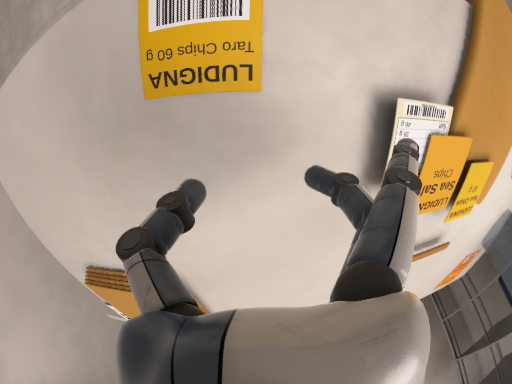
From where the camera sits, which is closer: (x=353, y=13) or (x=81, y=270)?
(x=353, y=13)

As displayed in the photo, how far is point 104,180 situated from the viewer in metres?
0.244

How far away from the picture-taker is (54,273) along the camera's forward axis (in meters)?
1.069

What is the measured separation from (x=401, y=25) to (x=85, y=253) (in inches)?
29.33

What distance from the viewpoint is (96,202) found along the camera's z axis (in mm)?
269

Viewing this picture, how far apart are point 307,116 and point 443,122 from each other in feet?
0.624

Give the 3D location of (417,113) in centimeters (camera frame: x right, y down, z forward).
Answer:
(18.5, -9.0, 16.4)

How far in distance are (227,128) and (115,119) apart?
14.5cm

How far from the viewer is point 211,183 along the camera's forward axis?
0.839ft

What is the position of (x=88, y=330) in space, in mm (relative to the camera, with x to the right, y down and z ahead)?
(-1800, 1489, 1226)

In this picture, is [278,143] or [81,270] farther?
[81,270]

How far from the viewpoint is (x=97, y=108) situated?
181 mm

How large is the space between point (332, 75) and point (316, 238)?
10.10 inches

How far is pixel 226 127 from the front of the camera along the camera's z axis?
21.2 centimetres

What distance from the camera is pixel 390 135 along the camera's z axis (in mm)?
217

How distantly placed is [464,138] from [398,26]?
18.5cm

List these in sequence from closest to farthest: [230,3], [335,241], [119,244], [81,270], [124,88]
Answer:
1. [119,244]
2. [230,3]
3. [124,88]
4. [335,241]
5. [81,270]

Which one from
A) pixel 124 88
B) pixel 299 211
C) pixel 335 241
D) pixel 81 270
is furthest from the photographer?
pixel 81 270

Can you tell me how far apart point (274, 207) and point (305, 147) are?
98 millimetres

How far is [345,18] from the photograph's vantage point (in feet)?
0.448

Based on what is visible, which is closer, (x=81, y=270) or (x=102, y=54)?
(x=102, y=54)

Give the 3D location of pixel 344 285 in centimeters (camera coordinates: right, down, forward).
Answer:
(2.1, 2.2, 4.1)

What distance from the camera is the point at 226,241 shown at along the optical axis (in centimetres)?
32.6
